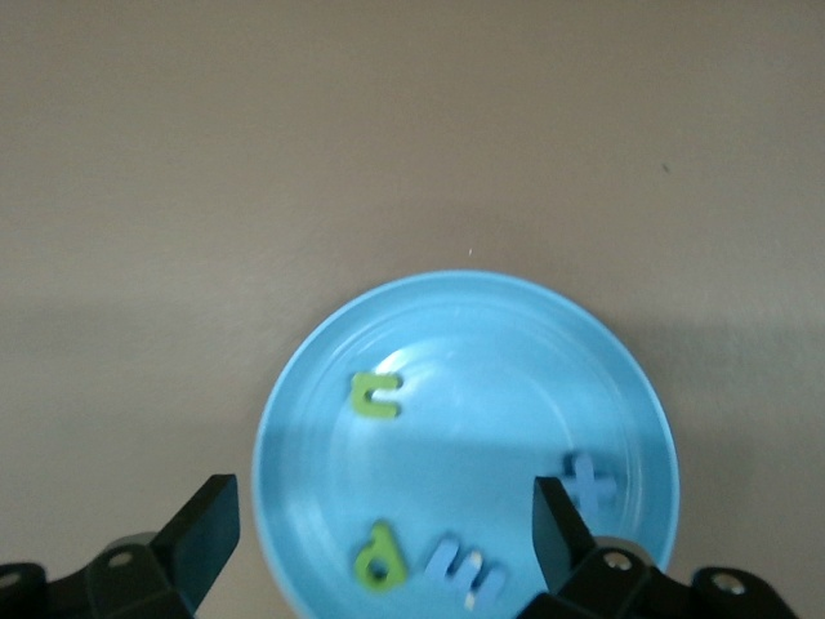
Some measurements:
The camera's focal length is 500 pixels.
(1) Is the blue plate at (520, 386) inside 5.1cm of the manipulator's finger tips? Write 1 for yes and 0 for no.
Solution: 0
